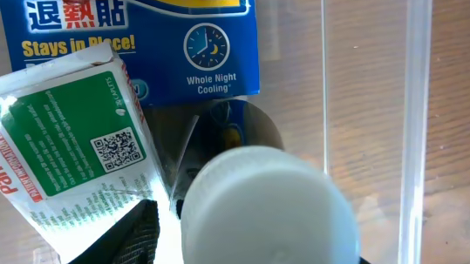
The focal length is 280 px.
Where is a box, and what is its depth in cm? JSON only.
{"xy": [180, 34], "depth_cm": 11.9}
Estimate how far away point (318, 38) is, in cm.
17.2
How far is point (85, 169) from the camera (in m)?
0.091
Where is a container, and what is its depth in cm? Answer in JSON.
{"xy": [343, 4], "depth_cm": 17.3}
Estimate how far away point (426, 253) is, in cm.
21.9
